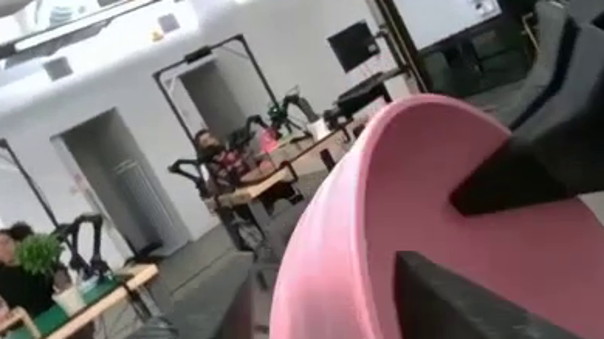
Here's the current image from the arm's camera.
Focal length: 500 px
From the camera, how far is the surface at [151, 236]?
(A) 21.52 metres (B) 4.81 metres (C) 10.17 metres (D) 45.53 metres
B
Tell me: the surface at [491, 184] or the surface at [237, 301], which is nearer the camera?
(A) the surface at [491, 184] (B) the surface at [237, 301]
B
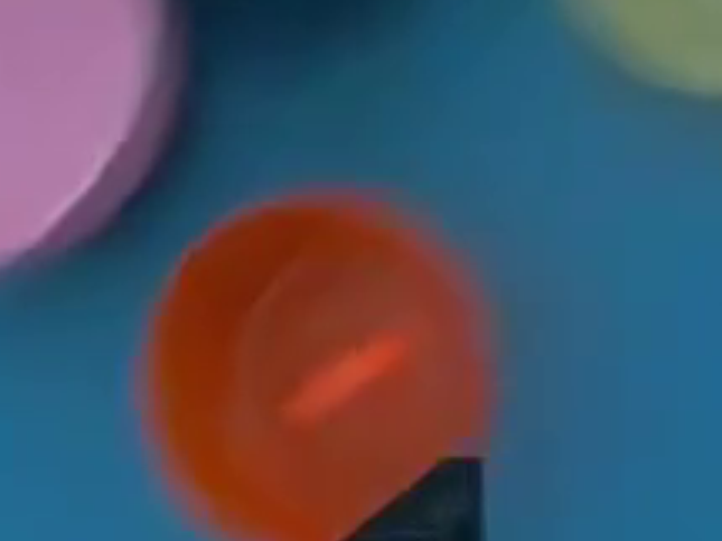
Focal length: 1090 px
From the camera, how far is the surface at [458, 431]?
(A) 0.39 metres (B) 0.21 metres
A
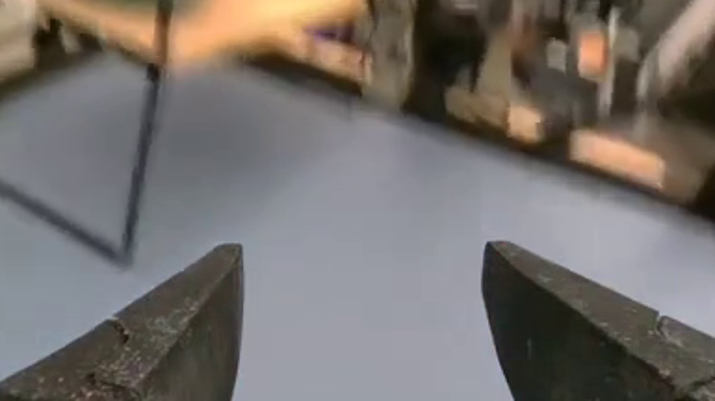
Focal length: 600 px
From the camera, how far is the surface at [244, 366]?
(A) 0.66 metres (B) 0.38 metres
B
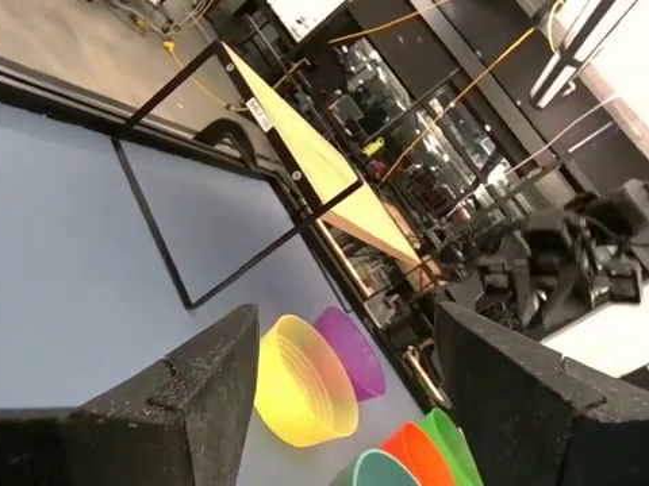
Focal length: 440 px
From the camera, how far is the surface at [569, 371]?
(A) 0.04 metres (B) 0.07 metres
B
